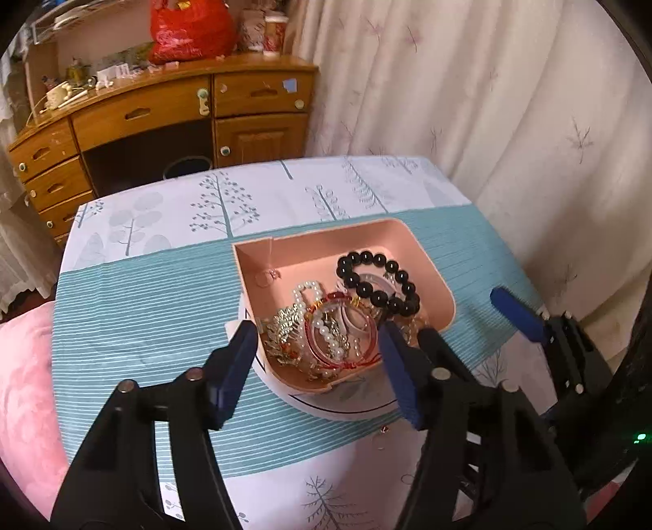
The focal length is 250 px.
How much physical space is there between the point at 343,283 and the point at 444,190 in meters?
0.320

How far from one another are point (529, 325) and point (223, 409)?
0.199 metres

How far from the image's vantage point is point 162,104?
573 millimetres

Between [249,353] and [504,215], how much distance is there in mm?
482

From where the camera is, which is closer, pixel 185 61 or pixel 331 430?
pixel 331 430

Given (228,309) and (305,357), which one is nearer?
(305,357)

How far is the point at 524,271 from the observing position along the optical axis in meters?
0.357

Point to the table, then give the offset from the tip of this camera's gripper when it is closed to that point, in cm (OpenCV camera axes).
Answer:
(143,294), offset (-18.4, 0.3, 8.3)

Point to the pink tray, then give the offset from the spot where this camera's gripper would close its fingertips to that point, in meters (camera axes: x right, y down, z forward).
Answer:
(444,294), offset (0.126, 0.002, 0.099)

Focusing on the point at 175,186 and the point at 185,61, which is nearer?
the point at 175,186

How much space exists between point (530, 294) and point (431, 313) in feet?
0.836

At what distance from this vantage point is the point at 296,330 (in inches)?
8.17

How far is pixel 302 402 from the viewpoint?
0.618 feet

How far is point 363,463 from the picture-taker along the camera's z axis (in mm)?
160

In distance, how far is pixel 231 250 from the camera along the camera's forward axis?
268 millimetres

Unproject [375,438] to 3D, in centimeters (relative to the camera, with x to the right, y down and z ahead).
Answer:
(4.9, 15.9, 17.5)

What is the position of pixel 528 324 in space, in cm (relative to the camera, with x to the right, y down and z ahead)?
(15.6, 5.0, 13.5)

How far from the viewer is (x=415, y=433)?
0.180 metres

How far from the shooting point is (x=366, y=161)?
434mm
